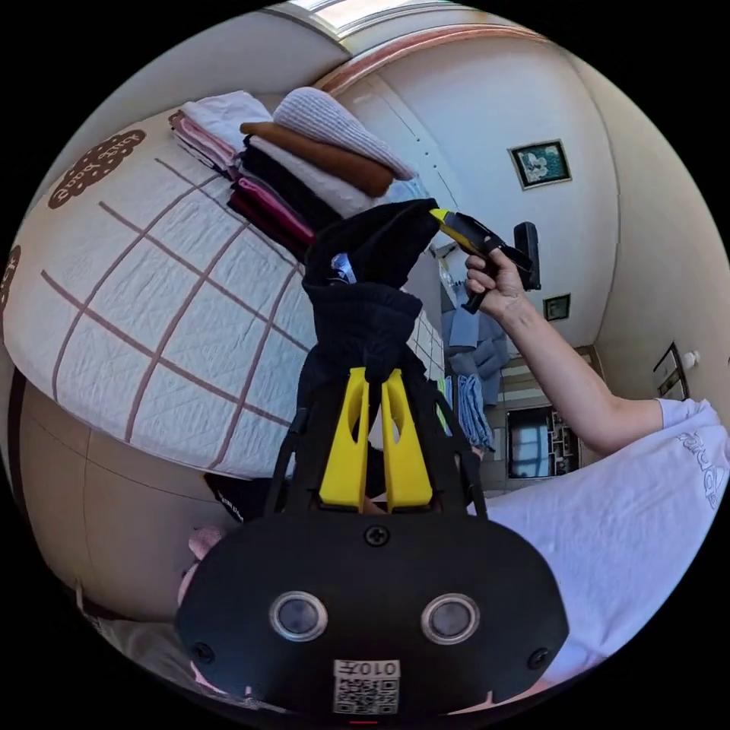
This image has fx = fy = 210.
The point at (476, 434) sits 1083 mm from the camera.
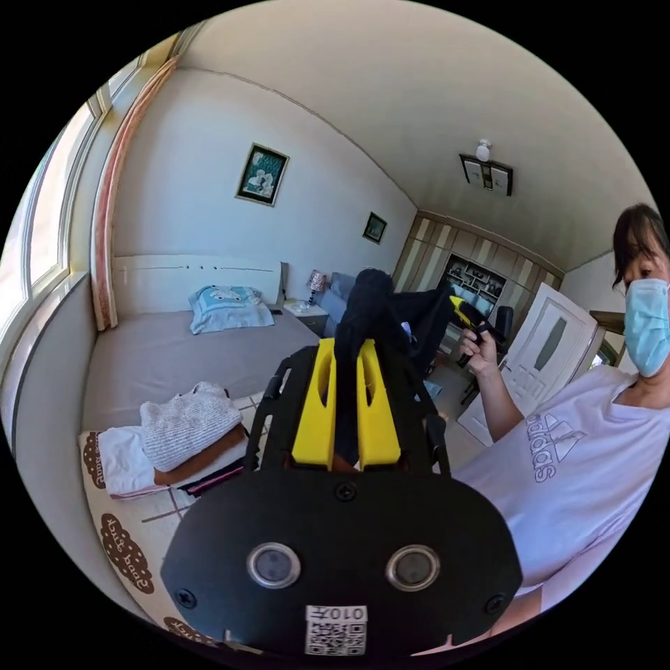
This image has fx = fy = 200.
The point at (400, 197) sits 4017 mm from the camera.
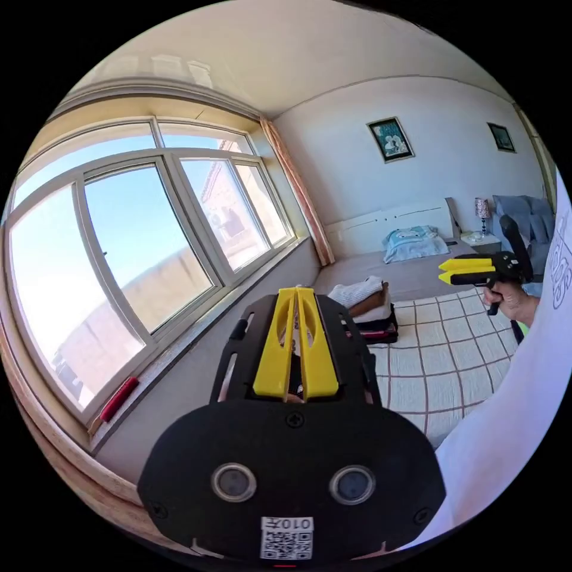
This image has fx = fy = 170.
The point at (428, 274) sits 1533 mm from the camera.
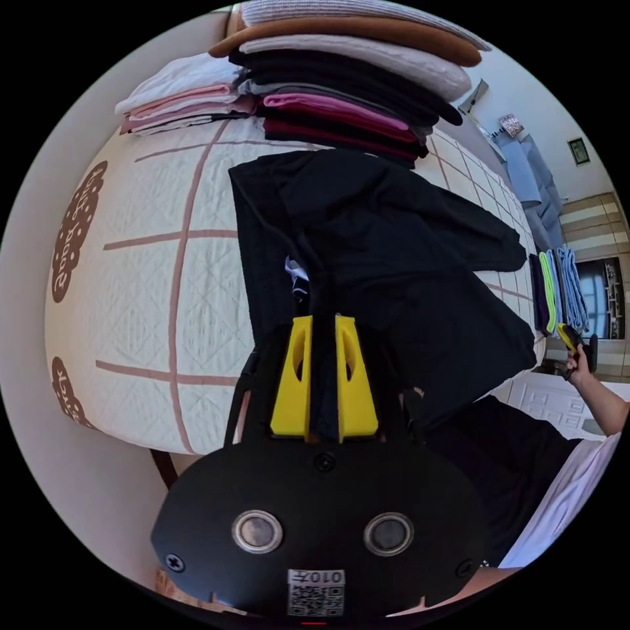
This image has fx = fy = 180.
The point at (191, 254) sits 248 mm from the camera.
